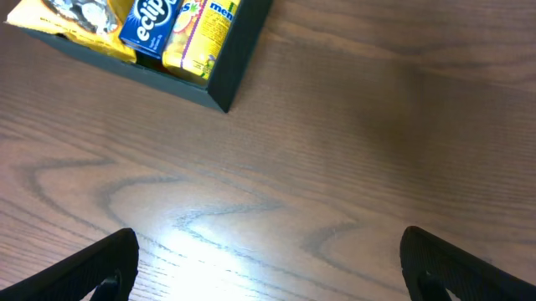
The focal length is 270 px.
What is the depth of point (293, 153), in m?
0.293
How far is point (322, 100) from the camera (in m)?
0.297
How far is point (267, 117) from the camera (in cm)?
29.9
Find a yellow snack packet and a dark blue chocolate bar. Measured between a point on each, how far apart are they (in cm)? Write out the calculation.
Yellow snack packet: at (205, 17), depth: about 22.9 cm
Dark blue chocolate bar: at (147, 28), depth: about 22.9 cm
Difference in the image plane: about 5.0 cm
Depth difference = 22.9 - 22.9 = 0.0 cm
Distance = sqrt(difference in the image plane^2 + depth difference^2) = sqrt(5.0^2 + 0.0^2) = 5.0 cm
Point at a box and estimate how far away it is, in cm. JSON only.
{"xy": [213, 95], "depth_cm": 23.8}
